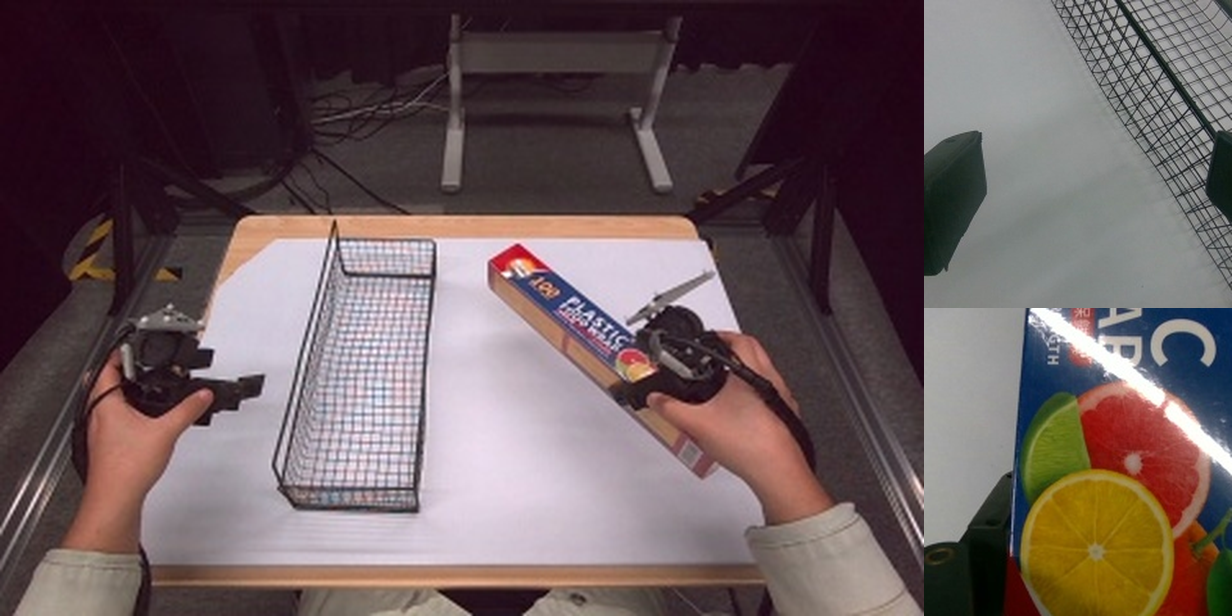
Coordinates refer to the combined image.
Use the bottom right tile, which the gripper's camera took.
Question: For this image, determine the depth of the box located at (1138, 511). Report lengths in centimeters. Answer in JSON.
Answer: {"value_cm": 7.0}

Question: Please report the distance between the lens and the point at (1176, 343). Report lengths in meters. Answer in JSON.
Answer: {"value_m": 0.079}

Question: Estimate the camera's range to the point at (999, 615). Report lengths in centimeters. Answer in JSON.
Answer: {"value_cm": 7.2}

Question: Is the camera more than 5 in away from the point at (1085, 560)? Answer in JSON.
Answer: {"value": false}

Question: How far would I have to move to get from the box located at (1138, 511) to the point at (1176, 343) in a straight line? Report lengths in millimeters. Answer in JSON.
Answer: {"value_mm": 41}

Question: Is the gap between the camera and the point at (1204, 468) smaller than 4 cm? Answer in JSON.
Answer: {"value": false}

